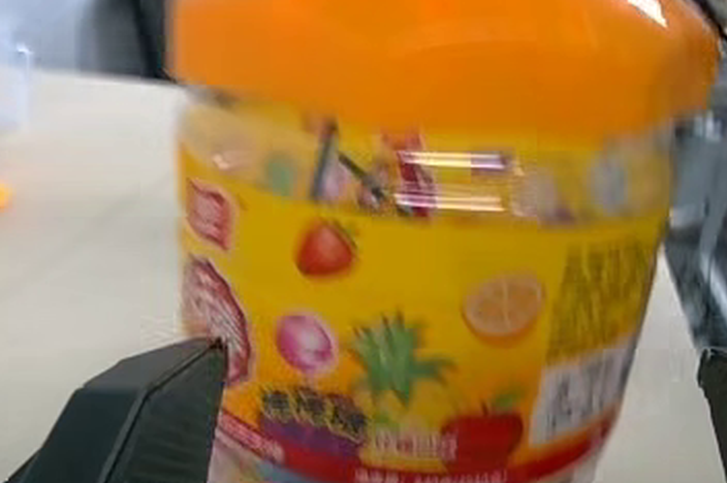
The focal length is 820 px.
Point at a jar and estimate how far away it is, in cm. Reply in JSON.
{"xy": [436, 234], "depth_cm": 15.0}
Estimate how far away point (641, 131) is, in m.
0.161
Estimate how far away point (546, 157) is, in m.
0.152
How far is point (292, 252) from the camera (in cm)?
15.6
